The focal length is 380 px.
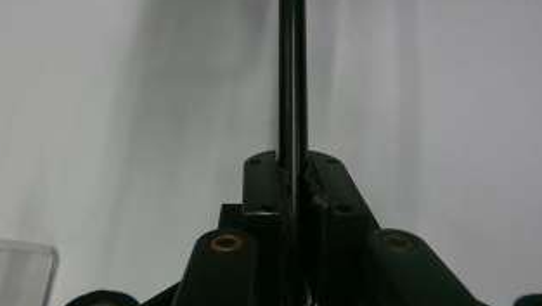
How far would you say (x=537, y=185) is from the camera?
129mm

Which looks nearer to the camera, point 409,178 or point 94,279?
point 409,178

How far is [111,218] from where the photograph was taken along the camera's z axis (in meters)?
0.186

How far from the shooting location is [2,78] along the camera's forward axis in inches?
10.15

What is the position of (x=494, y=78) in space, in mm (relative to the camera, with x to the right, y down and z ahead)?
(84, -28, 146)

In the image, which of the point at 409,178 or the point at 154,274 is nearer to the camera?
the point at 409,178

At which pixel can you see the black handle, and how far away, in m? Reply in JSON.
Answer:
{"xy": [290, 59], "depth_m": 0.090}

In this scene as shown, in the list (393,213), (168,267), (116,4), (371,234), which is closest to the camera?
(371,234)

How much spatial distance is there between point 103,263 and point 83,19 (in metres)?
0.163

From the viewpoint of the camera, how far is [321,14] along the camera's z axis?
7.18 inches

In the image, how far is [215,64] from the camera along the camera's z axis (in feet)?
0.639

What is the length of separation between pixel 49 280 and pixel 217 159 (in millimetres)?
109

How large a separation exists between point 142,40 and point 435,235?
0.185 meters

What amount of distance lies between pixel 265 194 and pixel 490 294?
92 millimetres

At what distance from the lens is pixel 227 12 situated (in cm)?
20.3

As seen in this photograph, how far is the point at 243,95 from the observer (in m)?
0.183

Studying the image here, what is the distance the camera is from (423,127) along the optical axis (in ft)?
0.488

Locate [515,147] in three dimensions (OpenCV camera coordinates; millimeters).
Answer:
(86, -2, 135)
